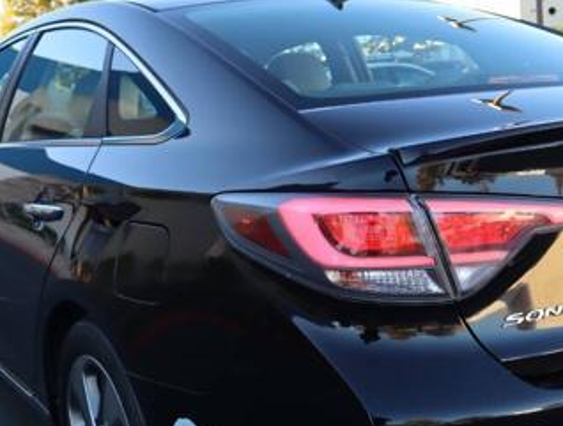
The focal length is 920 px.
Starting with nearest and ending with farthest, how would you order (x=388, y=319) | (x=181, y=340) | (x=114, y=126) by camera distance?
1. (x=388, y=319)
2. (x=181, y=340)
3. (x=114, y=126)

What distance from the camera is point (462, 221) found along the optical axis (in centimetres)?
167

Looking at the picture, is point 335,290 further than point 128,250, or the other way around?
point 128,250

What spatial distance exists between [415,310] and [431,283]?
0.19 feet

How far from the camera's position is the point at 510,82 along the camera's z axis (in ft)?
7.65

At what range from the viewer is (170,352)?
202 cm

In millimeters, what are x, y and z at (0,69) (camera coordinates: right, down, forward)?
(-1083, -552, 3647)

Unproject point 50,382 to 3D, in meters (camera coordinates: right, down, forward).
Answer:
(-0.70, 0.52, 2.82)

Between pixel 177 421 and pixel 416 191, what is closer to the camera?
pixel 416 191

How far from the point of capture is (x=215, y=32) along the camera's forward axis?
251 centimetres

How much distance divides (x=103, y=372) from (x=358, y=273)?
0.99 m

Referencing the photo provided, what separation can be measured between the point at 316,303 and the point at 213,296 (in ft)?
0.91

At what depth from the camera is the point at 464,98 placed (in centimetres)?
212

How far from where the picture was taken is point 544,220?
170 centimetres

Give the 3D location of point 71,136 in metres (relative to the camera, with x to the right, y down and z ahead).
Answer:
(-0.62, -0.22, 2.77)

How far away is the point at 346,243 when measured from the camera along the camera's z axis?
169 cm

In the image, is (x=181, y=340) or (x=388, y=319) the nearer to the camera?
(x=388, y=319)

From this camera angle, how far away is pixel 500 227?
1.68 m

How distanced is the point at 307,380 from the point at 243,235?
1.06 feet

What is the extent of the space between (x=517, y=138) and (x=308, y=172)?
41 centimetres

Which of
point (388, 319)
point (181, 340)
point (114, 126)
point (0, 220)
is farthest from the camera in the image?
point (0, 220)

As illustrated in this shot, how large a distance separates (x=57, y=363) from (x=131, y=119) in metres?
0.80

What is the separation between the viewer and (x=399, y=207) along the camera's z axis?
5.53 feet
